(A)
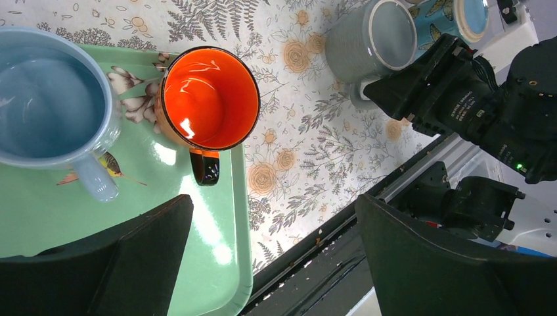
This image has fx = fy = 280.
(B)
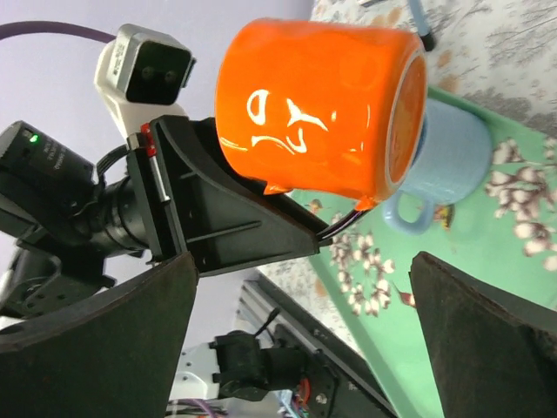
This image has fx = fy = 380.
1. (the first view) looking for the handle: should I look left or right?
left
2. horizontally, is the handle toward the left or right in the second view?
right
